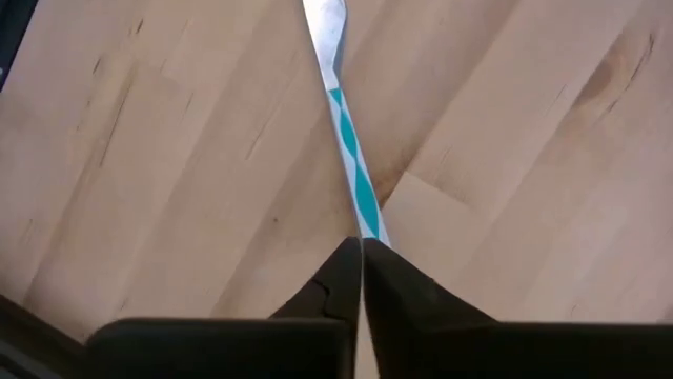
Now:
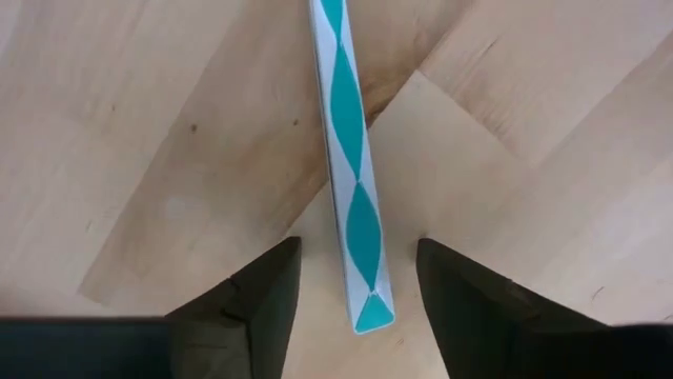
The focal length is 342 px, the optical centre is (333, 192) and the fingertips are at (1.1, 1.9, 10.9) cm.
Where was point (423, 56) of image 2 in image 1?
[407, 162]
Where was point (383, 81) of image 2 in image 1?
[386, 180]
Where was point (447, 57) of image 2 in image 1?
[426, 157]
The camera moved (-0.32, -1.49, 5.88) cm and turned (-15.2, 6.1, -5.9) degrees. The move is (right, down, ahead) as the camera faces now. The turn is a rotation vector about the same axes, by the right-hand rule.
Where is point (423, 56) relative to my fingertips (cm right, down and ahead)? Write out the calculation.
Match in image 1: (407, 162)
Lens distortion: small
Without the rotation = (407, 162) rotated by (15.2, -6.1, 5.9) degrees = (380, 74)
Disparity in x = 380 - 423 = -43 px
Pixels from centre = 380 - 333 = 47 px
Depth = (focal length · move right - pixels from centre · move ahead) / disparity = (342 · (-0.32) - 47 · 5.88) / (-43) = (-109.44 - 276.36) / (-43) = -385.8 / (-43) = 9.0 cm
Right of the camera = (x - centre x) · depth / focal length = (423 - 333) · 9.0 / 342 = 2.4 cm
Down from the camera = (y - centre y) · depth / focal length = (56 - 192) · 9.0 / 342 = -3.6 cm
From the fingertips = (right, down, depth) - fingertips = (2.4, -3.6, 9.0) - (1.1, 1.9, 10.9) = (1.3, -5.5, -1.9) cm
Between the fingers? no
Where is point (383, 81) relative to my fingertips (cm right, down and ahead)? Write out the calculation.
Match in image 1: (386, 180)
Lens distortion: small
Without the rotation = (386, 180) rotated by (15.2, -6.1, 5.9) degrees = (356, 91)
Disparity in x = 356 - 383 = -27 px
Pixels from centre = 356 - 333 = 23 px
Depth = (focal length · move right - pixels from centre · move ahead) / disparity = (342 · (-0.32) - 23 · 5.88) / (-27) = (-109.44 - 135.24) / (-27) = -244.68 / (-27) = 9.1 cm
Right of the camera = (x - centre x) · depth / focal length = (383 - 333) · 9.1 / 342 = 1.3 cm
Down from the camera = (y - centre y) · depth / focal length = (81 - 192) · 9.1 / 342 = -3.0 cm
From the fingertips = (right, down, depth) - fingertips = (1.3, -3.0, 9.1) - (1.1, 1.9, 10.9) = (0.2, -4.9, -1.8) cm
Between the fingers? no
